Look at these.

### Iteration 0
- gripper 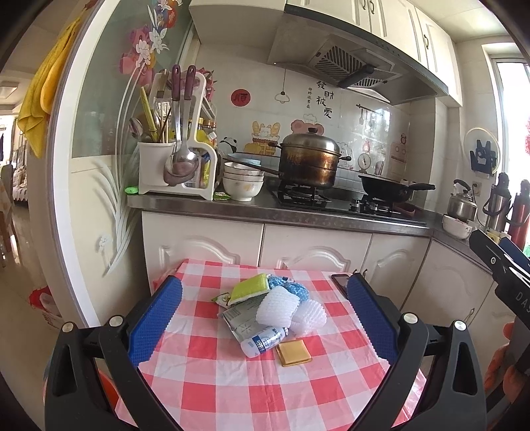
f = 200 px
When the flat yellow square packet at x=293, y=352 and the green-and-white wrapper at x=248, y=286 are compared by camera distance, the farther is the green-and-white wrapper.
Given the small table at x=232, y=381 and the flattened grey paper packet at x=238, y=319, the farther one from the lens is the flattened grey paper packet.

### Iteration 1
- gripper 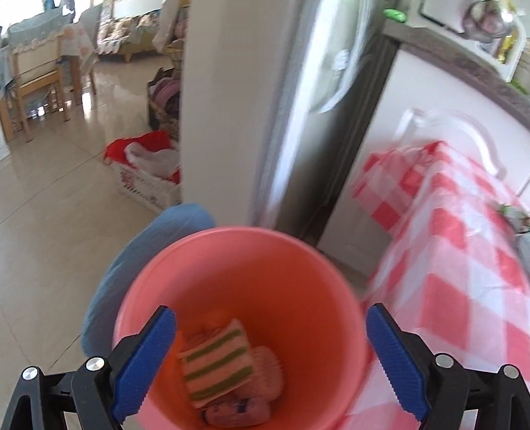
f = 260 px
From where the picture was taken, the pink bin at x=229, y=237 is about 10.5 inches away.
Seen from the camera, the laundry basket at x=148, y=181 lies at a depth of 35.0 inches.
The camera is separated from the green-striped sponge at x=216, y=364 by 12.7 inches.
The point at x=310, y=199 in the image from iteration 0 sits 31.2 inches from the camera.
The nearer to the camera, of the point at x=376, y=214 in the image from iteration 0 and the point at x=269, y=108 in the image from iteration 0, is the point at x=376, y=214 in the image from iteration 0.
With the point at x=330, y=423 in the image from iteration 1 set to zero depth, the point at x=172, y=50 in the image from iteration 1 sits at 32.8 inches.
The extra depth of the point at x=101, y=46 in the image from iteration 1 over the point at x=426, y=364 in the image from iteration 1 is 114.1 inches.
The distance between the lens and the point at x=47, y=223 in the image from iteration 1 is 33.3 inches.
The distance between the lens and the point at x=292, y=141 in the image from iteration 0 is 30.6 inches.
